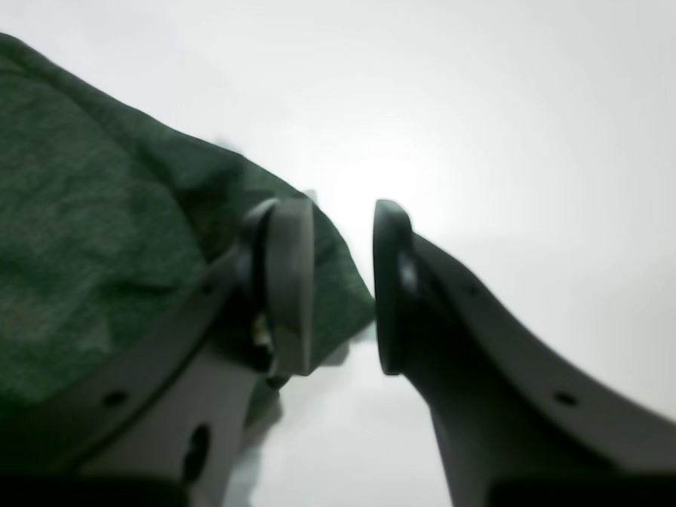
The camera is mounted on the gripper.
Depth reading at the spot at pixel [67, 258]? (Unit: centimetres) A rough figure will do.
17 cm
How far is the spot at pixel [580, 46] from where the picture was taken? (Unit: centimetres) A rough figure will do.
18 cm
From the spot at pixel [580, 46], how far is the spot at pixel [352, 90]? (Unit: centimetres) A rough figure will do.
10 cm
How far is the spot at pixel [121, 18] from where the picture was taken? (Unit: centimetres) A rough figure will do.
16 cm
